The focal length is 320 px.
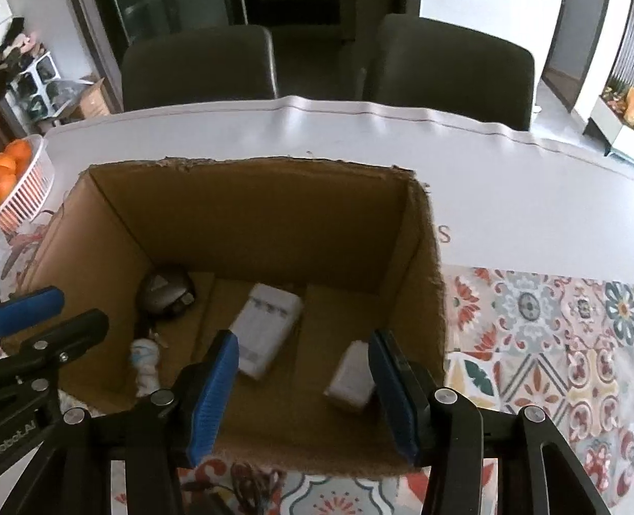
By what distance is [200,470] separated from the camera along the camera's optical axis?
20.7 cm

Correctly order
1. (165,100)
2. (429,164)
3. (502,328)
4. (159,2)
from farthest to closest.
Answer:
(159,2) > (165,100) > (429,164) > (502,328)

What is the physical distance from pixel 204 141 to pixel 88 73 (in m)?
1.543

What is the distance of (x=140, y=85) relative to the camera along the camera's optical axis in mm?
517

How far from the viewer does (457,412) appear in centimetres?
6.7

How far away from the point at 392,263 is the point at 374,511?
0.200 metres

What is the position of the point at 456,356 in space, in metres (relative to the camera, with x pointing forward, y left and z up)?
(0.256, -0.126, -0.089)

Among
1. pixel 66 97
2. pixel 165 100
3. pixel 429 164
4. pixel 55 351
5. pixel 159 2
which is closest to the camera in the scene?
pixel 55 351

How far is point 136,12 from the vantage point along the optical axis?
100.3 cm

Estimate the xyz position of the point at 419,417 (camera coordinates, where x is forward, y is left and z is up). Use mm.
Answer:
(70, -26, -40)

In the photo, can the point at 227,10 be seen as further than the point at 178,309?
Yes

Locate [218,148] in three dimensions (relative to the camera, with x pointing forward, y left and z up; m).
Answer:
(0.419, 0.141, 0.157)

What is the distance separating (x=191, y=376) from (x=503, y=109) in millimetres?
733

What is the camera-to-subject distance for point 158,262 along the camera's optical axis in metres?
0.283

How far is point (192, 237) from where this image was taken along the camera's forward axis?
24.0 centimetres

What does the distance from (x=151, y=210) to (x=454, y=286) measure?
0.282 metres

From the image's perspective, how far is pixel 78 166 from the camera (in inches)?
17.03

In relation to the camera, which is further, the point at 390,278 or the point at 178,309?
the point at 178,309

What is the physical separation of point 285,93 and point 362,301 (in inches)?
72.82

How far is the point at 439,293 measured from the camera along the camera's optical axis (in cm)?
12.4

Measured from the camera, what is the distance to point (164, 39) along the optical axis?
46.6 centimetres

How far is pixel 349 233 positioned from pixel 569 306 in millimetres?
283

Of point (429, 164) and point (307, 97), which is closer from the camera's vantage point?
point (429, 164)
